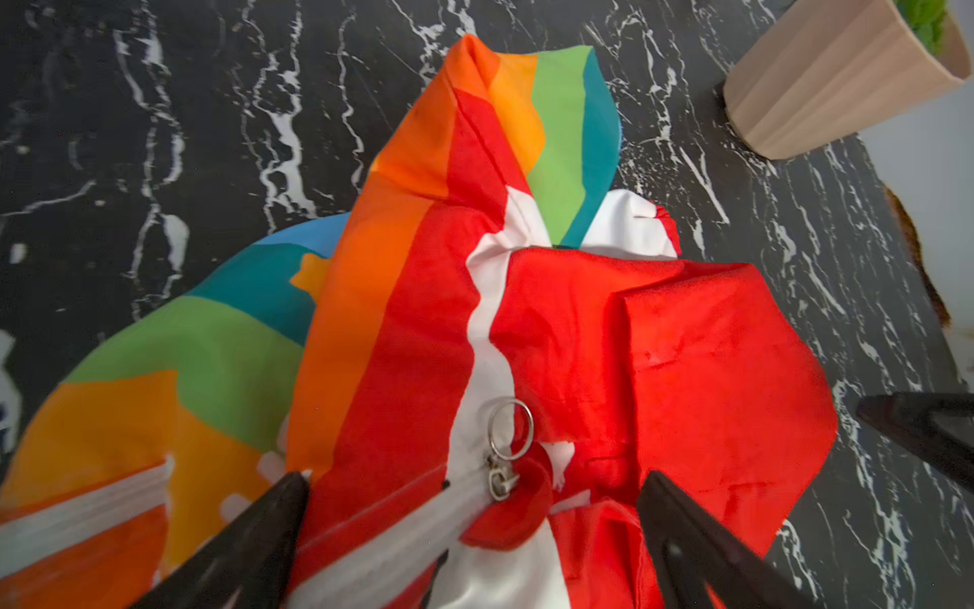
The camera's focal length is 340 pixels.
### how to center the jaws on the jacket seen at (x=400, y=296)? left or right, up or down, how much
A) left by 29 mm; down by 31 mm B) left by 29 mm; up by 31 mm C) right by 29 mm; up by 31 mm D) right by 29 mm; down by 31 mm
B) left by 29 mm; up by 31 mm

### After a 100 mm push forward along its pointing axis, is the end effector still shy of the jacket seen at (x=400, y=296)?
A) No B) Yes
A) No

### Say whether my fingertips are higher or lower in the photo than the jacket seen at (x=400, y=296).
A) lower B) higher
A) lower

